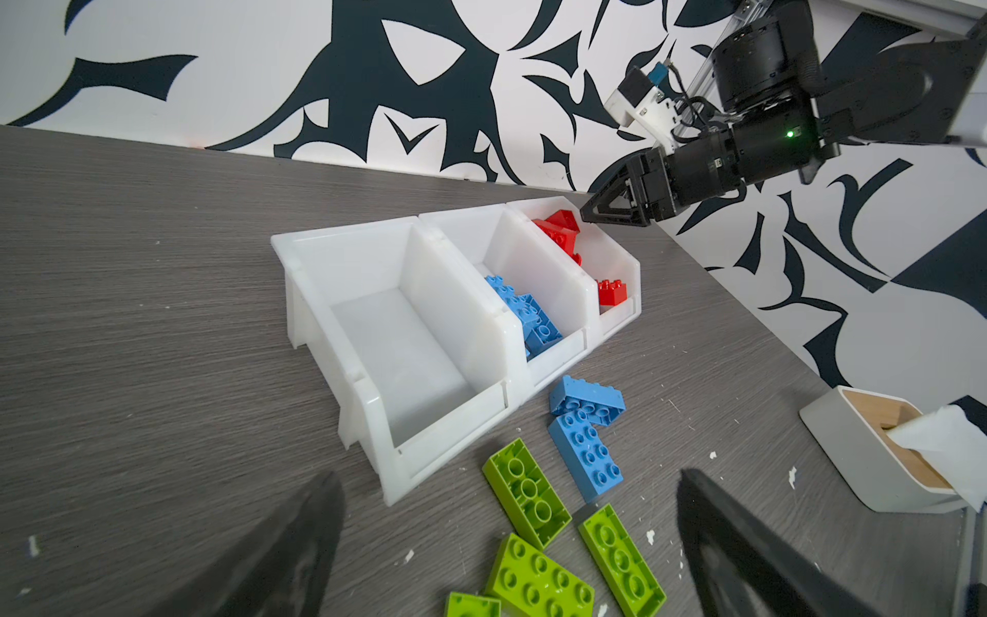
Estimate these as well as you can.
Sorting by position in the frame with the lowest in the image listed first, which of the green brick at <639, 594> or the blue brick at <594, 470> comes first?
the green brick
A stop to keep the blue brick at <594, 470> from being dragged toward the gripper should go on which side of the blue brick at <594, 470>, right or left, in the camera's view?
left
